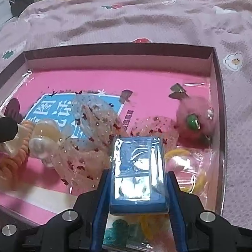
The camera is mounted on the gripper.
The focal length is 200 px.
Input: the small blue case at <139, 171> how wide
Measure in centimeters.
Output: 2.9
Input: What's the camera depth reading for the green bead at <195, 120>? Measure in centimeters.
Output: 16.3
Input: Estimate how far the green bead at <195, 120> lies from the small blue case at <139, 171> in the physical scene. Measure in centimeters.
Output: 7.8
